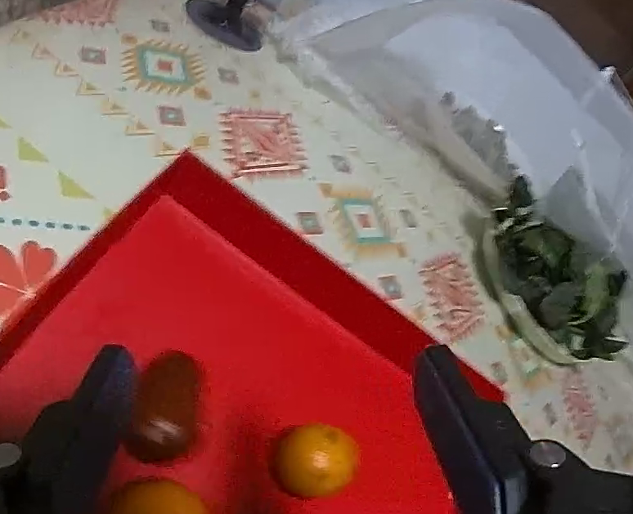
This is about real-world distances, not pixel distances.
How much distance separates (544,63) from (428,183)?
227mm

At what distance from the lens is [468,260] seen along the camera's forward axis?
42.9 cm

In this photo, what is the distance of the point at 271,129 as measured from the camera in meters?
0.36

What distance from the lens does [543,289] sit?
37.9cm

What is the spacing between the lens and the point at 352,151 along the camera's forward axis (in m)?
0.42

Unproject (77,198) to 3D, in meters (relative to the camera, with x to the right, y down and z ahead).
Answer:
(-0.117, -0.027, 0.225)

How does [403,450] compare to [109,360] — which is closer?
[109,360]

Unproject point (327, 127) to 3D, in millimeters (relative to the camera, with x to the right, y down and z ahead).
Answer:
(10, -109, 415)

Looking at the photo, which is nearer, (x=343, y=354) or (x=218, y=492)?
(x=218, y=492)

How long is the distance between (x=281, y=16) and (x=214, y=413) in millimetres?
438

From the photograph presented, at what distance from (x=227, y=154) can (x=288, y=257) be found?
9.5 cm

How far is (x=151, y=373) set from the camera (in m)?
0.17

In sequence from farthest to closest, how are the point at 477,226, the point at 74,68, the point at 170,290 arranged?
the point at 477,226 > the point at 74,68 > the point at 170,290

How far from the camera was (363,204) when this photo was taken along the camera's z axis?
0.38 meters

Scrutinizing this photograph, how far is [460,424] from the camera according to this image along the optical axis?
88mm

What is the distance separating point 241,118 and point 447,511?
11.45 inches

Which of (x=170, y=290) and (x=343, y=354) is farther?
(x=343, y=354)

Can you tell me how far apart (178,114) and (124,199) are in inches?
3.62

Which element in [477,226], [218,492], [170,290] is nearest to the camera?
[218,492]

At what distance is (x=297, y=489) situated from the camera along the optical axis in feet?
0.62

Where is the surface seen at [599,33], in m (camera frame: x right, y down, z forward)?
(0.903, -0.673, 1.277)

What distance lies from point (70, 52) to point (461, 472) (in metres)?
0.32

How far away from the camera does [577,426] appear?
15.34 inches
